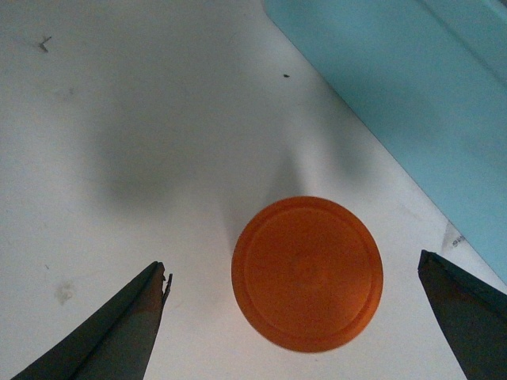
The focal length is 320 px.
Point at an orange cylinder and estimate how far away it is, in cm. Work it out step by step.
Location: (307, 274)
Opposite edges: (307, 196), (307, 352)
Apparent span = 352 - 196 = 156 px
Physical span ≈ 4.4 cm
Depth = focal length × physical span / apparent span = 320 × 4.4 / 156 = 9.0 cm
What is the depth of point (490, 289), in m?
0.08
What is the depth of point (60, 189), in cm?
17.2
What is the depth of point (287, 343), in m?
0.09
